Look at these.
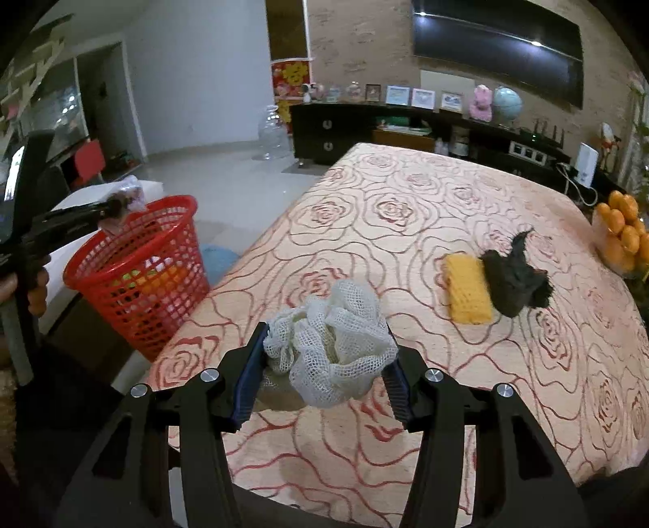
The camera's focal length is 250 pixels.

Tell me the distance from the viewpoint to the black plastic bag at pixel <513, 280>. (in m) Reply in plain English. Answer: The photo places the black plastic bag at pixel <513, 280> at a depth of 0.174 m.
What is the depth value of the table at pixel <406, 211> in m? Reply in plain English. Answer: Looking through the camera, the table at pixel <406, 211> is about 0.345 m away.
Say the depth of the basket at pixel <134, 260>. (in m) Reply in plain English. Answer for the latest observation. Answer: The camera is separated from the basket at pixel <134, 260> by 0.178 m.
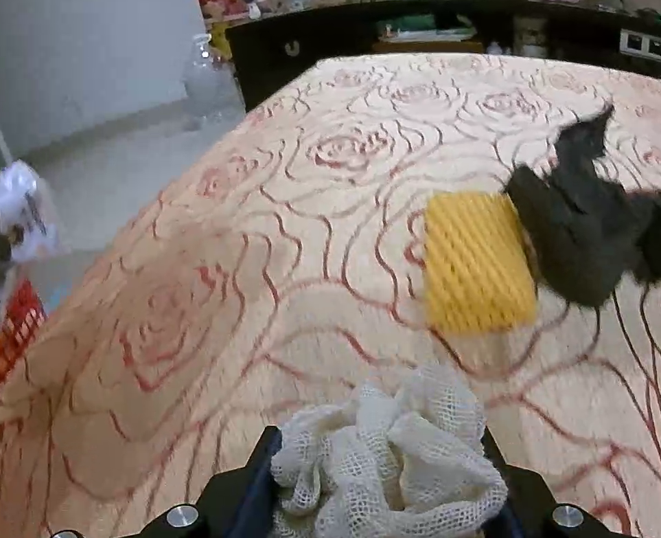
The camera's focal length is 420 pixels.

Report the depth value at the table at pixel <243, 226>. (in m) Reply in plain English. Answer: The depth at the table at pixel <243, 226> is 0.256 m.
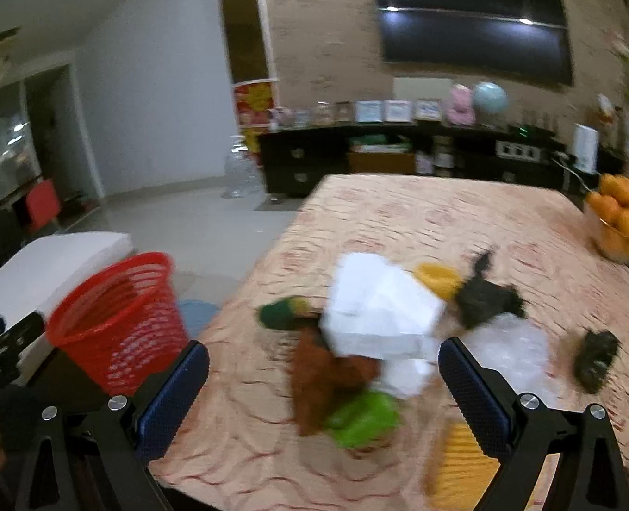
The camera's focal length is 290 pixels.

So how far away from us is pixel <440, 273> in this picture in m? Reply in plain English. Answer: From the lens, pixel <440, 273> is about 0.239 m away.
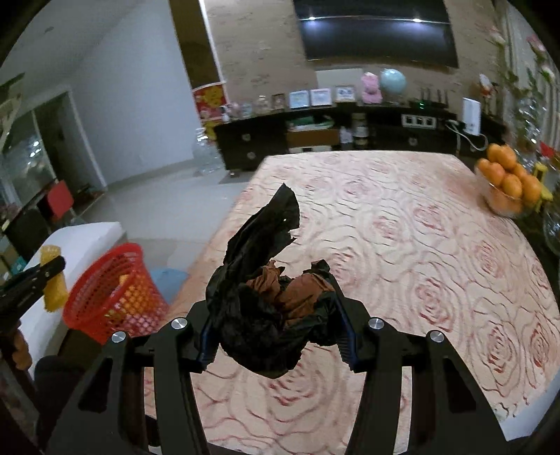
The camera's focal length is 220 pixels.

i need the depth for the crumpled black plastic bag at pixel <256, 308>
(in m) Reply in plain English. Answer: The distance between the lens and the crumpled black plastic bag at pixel <256, 308> is 0.083 m.
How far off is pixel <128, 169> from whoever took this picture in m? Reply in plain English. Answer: Pixel <128, 169> lies at roughly 2.432 m from the camera.
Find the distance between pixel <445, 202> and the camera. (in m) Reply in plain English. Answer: The depth at pixel <445, 202> is 0.344 m.
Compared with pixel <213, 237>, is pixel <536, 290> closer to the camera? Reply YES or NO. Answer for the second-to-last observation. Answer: YES
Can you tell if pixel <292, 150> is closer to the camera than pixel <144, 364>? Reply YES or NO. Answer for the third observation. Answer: NO
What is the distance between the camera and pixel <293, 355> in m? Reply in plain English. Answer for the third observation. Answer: The distance from the camera to pixel <293, 355> is 0.264 m.
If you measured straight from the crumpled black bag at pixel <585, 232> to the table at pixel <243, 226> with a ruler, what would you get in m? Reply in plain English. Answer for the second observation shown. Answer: Measured in 3D, the distance from the crumpled black bag at pixel <585, 232> to the table at pixel <243, 226> is 0.190 m.
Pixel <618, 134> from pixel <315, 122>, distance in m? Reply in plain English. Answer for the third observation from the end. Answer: The 3D distance between pixel <618, 134> and pixel <315, 122> comes to 0.272 m.
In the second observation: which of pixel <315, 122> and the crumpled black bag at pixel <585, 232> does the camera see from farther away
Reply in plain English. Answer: From the camera's viewpoint, the farther of pixel <315, 122> and the crumpled black bag at pixel <585, 232> is pixel <315, 122>.
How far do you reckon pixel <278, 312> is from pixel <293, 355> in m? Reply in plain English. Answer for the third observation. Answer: Going straight from pixel <278, 312> to pixel <293, 355> covers 0.045 m.
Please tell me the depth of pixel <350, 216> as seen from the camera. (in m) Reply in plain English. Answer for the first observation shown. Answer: The z-distance from the camera to pixel <350, 216> is 0.338 m.
